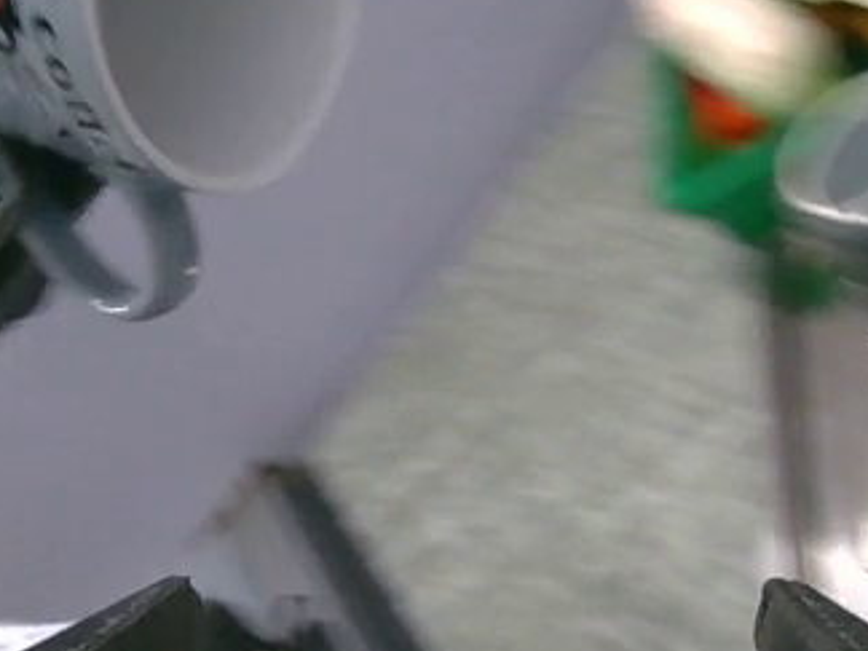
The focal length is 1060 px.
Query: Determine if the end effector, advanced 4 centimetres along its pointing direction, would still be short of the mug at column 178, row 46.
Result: yes
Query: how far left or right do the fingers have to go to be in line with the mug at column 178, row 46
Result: left: 5.7 centimetres
